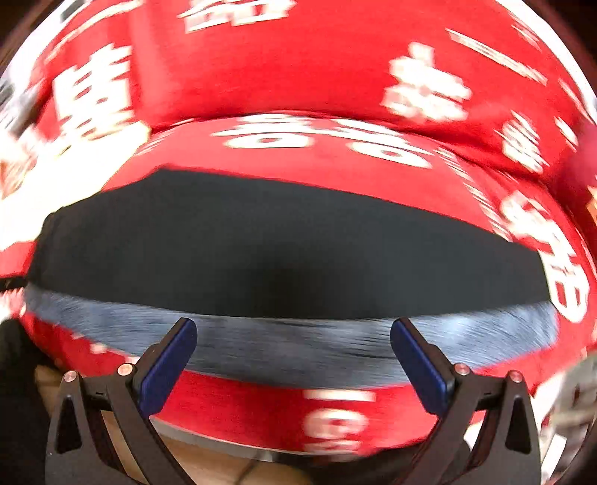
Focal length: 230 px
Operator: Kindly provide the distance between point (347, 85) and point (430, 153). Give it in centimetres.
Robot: 19.7 centimetres.
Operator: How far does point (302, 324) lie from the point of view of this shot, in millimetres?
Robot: 142 millimetres.
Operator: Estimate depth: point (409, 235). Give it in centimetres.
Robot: 17.9 centimetres.
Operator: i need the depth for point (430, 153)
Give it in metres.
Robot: 0.333 metres.
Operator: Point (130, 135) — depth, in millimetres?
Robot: 400 millimetres.
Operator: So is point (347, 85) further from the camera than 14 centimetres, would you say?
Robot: Yes.
